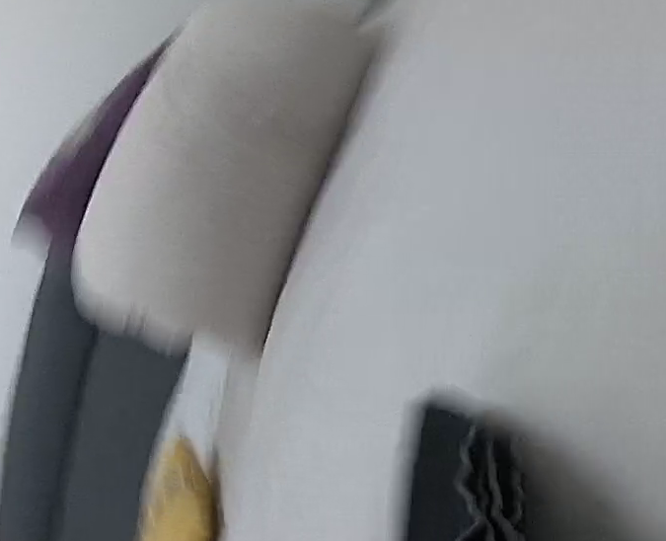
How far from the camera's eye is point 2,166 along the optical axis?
6.890 feet

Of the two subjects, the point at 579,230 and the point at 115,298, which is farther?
the point at 115,298

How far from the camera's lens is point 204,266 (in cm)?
102.4

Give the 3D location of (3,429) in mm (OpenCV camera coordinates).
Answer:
(-1250, 484, 1965)

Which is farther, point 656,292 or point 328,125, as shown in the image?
point 328,125

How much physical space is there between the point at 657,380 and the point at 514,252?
143mm

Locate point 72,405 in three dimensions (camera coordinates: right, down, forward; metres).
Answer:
(-0.934, 0.408, 1.970)

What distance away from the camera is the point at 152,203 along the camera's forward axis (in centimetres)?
102.8

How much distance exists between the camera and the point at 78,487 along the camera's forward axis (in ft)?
6.310

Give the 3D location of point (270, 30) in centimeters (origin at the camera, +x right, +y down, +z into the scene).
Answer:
(-13.5, -45.2, 107.9)

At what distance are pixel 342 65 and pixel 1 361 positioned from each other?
1665 millimetres

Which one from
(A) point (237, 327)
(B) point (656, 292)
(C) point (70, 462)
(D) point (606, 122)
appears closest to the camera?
(B) point (656, 292)

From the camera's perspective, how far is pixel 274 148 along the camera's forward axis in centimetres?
104.4

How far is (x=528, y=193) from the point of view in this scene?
1.090 feet

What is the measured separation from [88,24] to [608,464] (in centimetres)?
257.8

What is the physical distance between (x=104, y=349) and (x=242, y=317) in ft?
3.912

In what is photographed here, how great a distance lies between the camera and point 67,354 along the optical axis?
199.7 cm

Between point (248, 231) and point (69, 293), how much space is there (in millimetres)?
1286

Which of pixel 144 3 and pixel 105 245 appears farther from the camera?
pixel 144 3

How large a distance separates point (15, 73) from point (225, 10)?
154.9 cm

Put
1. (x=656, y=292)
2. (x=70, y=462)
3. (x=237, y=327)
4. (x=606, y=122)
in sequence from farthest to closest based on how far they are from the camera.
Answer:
(x=70, y=462), (x=237, y=327), (x=606, y=122), (x=656, y=292)

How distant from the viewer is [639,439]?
0.180 meters

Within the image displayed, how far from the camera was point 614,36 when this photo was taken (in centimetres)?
31.8
